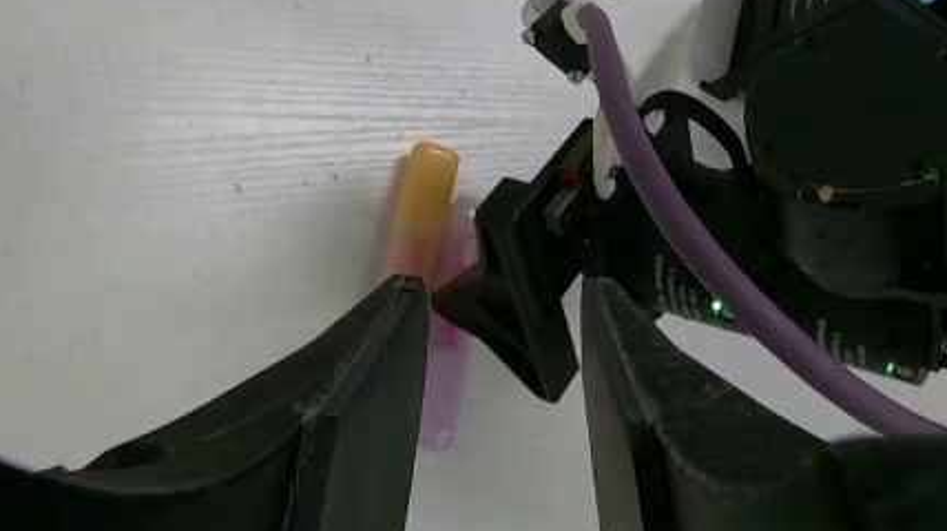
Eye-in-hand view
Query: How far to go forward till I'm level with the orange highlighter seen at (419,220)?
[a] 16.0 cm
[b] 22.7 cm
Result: [a] 16.0 cm
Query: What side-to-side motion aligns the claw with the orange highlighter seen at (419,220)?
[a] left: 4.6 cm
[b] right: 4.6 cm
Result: [a] left: 4.6 cm
